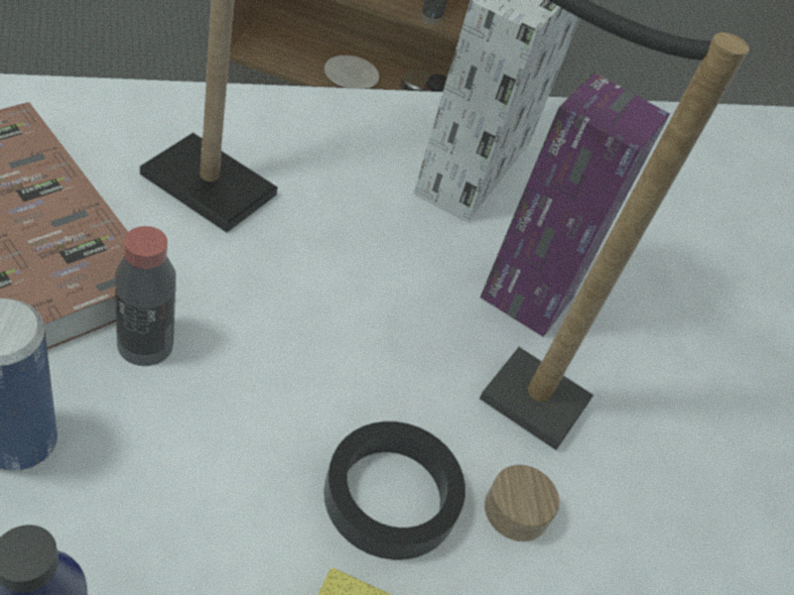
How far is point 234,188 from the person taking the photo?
873 millimetres

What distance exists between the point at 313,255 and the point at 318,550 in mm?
290

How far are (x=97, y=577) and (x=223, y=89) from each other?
40.7cm

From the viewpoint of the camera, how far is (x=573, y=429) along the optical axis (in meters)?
0.789

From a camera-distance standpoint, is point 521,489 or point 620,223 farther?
point 521,489

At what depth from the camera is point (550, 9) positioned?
79.3cm

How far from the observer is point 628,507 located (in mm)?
749

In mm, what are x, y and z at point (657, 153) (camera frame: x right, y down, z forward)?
(164, -91, 590)

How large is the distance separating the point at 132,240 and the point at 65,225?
0.143 meters

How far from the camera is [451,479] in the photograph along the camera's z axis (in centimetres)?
70.4

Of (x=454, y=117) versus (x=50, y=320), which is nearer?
(x=50, y=320)

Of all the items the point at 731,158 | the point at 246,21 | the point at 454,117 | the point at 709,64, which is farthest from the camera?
the point at 246,21

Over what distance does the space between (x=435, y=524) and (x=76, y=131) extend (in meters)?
0.517

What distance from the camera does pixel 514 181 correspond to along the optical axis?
3.236ft

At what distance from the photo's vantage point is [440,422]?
0.766m

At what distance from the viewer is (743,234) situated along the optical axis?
1.008 m

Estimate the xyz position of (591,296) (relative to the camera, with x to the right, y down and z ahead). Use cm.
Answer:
(14.2, -0.1, 68.4)
